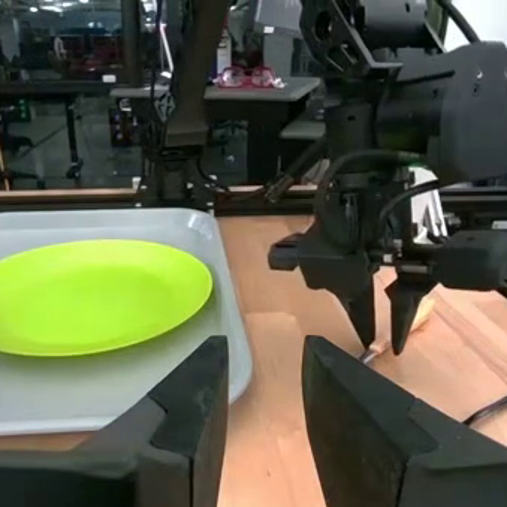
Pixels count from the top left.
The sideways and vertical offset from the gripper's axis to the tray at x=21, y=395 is 0.16 m left and 0.15 m down.
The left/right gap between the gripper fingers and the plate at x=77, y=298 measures 0.15 m left.
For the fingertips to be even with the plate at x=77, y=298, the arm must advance 0.35 m.
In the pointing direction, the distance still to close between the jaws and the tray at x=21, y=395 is 0.21 m.
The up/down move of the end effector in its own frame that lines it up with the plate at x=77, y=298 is 0.13 m down.
